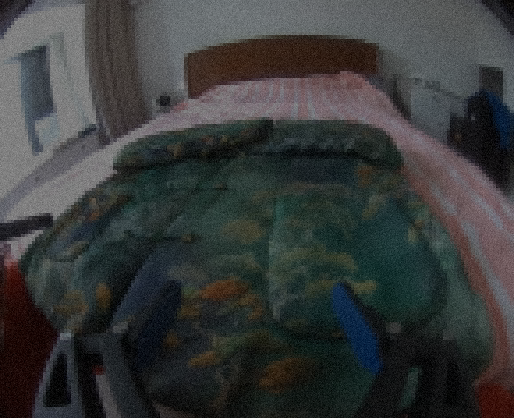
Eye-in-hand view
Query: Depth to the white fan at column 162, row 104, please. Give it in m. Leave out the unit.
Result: 1.879
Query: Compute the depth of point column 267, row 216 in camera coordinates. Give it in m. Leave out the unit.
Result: 0.207
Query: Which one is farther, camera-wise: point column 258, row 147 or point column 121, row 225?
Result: point column 258, row 147
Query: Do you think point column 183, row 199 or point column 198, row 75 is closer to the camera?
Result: point column 183, row 199
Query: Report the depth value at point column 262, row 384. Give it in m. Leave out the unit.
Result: 0.091
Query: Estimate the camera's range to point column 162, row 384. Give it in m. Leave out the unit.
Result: 0.089
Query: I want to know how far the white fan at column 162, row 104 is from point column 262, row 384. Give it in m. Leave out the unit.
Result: 2.366
